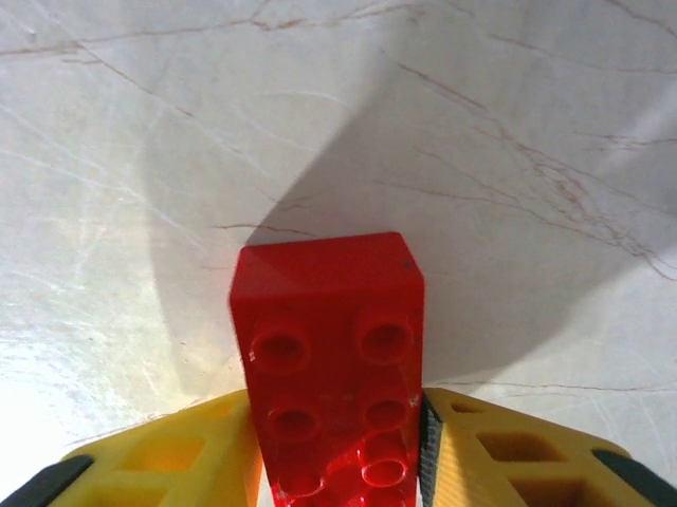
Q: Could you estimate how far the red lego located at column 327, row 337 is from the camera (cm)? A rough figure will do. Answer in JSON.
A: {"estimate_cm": 7}
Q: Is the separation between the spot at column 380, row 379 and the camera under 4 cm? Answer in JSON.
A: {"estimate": false}
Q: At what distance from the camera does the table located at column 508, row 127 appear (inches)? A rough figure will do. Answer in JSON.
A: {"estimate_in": 3}
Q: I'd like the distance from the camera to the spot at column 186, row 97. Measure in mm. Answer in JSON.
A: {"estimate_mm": 68}
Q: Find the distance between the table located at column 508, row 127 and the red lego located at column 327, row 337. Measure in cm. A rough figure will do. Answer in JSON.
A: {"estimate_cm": 5}
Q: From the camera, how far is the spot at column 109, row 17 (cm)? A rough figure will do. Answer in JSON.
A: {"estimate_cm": 6}
